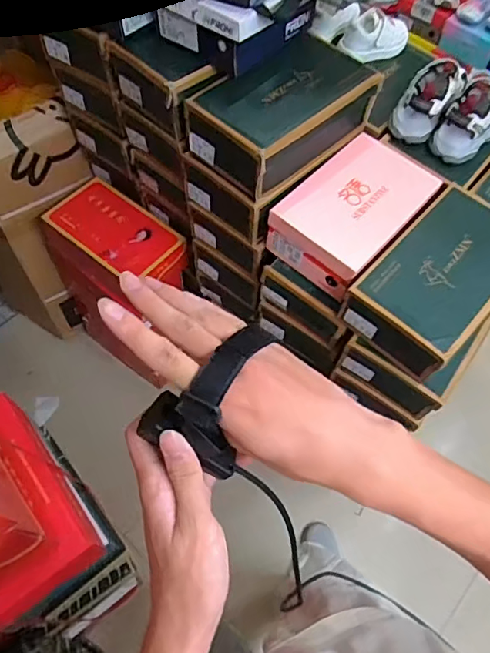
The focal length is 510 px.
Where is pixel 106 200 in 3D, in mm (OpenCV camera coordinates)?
(-347, -316, 1271)

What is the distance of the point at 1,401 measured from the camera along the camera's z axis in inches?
33.71

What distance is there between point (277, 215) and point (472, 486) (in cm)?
64.5

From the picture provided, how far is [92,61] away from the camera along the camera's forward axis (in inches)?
40.15

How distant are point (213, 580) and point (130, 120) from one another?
0.985 meters

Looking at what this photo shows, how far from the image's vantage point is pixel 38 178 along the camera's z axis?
1.257 m

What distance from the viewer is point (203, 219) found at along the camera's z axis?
3.450ft

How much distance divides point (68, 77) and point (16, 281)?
612 millimetres

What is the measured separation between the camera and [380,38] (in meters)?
1.115

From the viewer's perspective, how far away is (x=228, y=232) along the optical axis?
1.021m

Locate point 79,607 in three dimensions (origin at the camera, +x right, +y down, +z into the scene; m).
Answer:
(-0.348, 0.592, 1.067)

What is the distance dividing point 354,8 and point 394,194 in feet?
1.690

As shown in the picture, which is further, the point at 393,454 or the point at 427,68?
the point at 427,68

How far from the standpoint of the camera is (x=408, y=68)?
114.5cm

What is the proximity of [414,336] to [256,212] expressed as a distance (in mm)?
349

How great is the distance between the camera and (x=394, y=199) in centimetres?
92.2

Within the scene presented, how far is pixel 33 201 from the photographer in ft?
4.187

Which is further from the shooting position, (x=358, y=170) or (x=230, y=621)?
(x=230, y=621)

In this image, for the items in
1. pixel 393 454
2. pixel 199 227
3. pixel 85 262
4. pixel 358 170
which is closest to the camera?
pixel 393 454

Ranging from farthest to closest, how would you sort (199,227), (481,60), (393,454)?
(481,60), (199,227), (393,454)

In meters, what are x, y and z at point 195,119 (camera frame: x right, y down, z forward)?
(-0.087, -0.361, 0.882)

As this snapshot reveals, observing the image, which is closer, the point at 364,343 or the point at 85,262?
the point at 364,343

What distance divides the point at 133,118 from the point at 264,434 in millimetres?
929
